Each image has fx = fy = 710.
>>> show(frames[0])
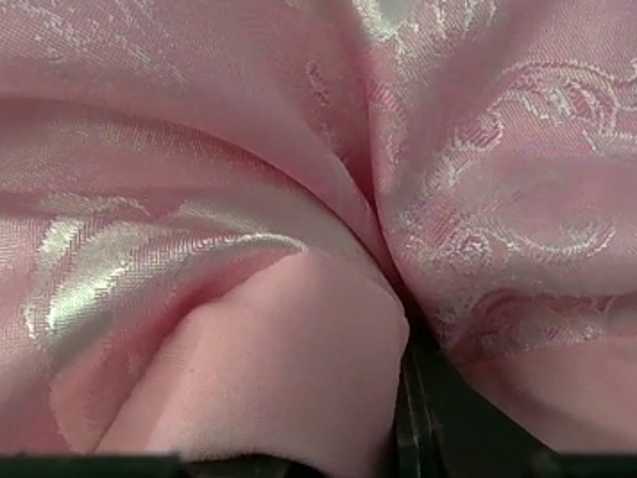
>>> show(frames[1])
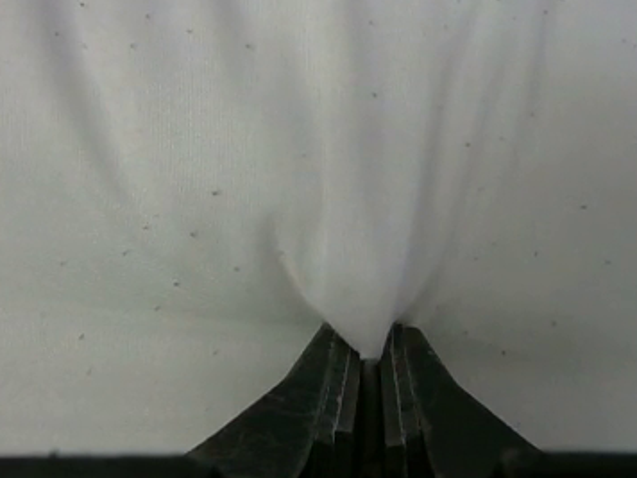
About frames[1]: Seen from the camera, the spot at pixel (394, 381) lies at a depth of 4.2 in.
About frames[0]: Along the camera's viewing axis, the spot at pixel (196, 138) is 5.2 in out.
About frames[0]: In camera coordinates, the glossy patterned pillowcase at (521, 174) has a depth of 5.2 in.
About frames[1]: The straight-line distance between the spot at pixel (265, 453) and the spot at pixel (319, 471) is 0.3 in.
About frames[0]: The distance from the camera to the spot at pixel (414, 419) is 3.6 in.
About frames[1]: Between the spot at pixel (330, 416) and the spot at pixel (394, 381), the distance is 0.6 in.
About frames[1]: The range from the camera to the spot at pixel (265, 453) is 3.1 in.
